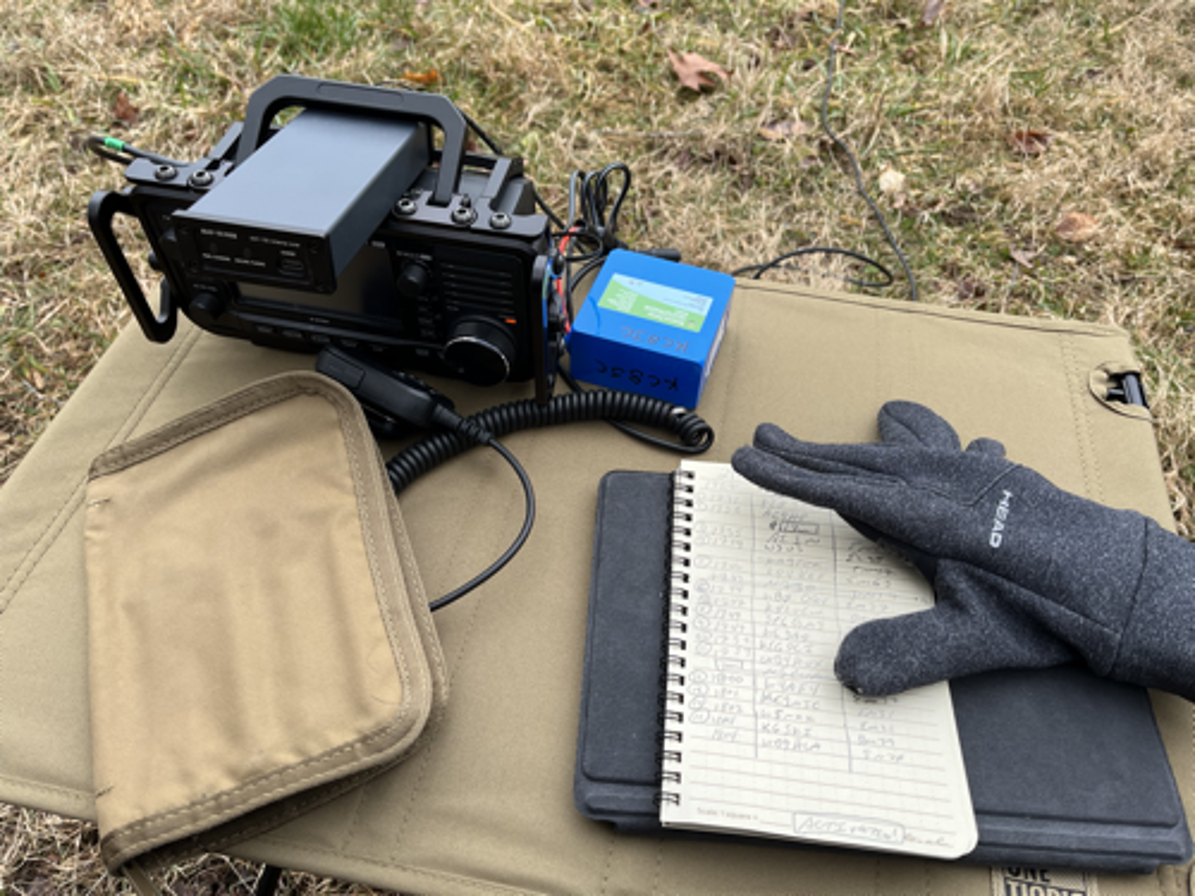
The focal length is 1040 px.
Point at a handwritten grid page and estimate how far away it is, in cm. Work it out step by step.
Position in the image: (789, 686)
Opposite edges: (689, 462), (875, 849)
Size in the image = √((875 − 689)² + (849 − 462)²) = 429 px
True size ≈ 17.6 cm
Depth = focal length × true size / size in the image = 1040 × 17.6 / 429 = 42.7 cm
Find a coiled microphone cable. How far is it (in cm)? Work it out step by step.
Position in the image: (493, 426)
Opposite edges: (316, 369), (713, 440)
Size in the image = √((713 − 316)² + (440 − 369)²) = 403 px
True size ≈ 19.7 cm
Depth = focal length × true size / size in the image = 1040 × 19.7 / 403 = 50.8 cm
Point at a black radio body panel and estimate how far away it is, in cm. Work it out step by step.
Position in the image: (376, 292)
Opposite edges: (99, 240), (543, 292)
Size in the image = √((543 − 99)² + (292 − 240)²) = 447 px
True size ≈ 20.8 cm
Depth = focal length × true size / size in the image = 1040 × 20.8 / 447 = 48.4 cm
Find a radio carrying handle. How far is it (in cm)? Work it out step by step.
Position in the image: (364, 103)
Opposite edges: (249, 99), (464, 137)
Size in the image = √((464 − 249)² + (137 − 99)²) = 218 px
True size ≈ 10.0 cm
Depth = focal length × true size / size in the image = 1040 × 10.0 / 218 = 47.7 cm
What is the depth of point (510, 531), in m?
0.501
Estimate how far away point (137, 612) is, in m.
0.445
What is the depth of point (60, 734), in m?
0.437
